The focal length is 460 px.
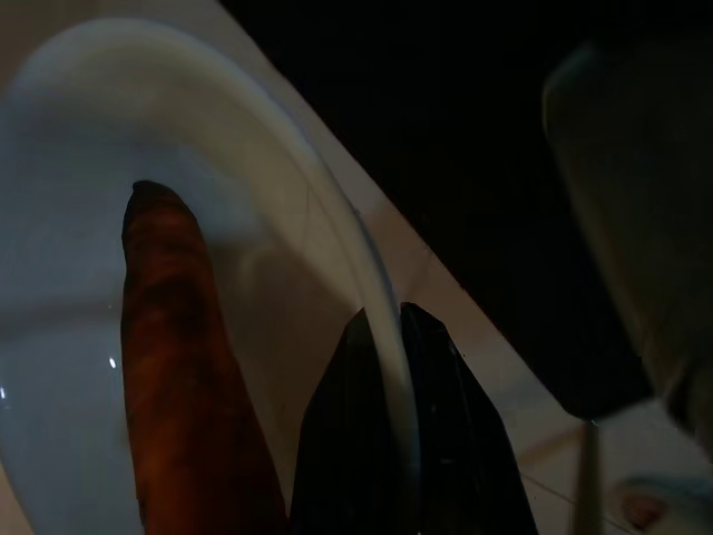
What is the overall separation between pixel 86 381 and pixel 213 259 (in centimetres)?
7.6

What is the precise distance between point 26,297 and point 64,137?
6.1 centimetres

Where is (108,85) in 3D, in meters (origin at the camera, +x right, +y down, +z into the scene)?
(-0.060, -0.043, 0.107)

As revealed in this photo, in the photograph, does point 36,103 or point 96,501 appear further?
point 96,501

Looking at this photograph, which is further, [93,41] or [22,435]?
[22,435]

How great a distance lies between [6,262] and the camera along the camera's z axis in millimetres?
143

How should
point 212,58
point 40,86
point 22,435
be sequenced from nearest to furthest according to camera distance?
point 212,58
point 40,86
point 22,435

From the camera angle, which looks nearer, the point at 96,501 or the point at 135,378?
the point at 135,378

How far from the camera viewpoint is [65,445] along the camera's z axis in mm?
158

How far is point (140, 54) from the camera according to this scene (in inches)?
3.63

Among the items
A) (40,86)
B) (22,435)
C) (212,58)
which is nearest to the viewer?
(212,58)

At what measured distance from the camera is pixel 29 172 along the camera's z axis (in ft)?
0.429

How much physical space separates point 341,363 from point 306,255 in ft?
0.165

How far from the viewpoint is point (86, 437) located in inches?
6.35

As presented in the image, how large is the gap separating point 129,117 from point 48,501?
0.131m

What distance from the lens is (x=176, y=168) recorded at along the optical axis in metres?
0.129

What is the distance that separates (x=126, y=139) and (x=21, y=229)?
49 millimetres

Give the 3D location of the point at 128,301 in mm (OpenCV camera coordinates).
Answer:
(-61, 9, 118)

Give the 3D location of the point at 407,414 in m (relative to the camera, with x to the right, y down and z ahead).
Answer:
(0.007, 0.022, 0.070)

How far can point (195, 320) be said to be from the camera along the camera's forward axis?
4.49 inches

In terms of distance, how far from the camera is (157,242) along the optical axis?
12.5 cm

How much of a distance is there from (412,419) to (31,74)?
0.115 m

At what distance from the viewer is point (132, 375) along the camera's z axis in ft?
0.351
